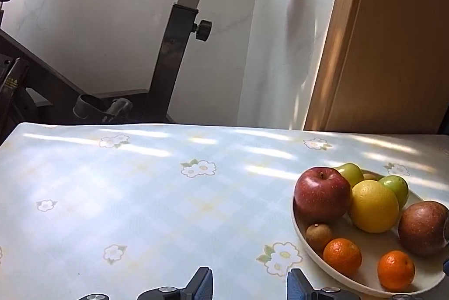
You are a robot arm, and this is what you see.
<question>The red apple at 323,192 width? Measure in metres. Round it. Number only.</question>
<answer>0.06</answer>
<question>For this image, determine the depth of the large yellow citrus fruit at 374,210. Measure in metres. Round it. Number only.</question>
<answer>0.33</answer>
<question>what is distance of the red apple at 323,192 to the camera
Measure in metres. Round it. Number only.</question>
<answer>0.31</answer>
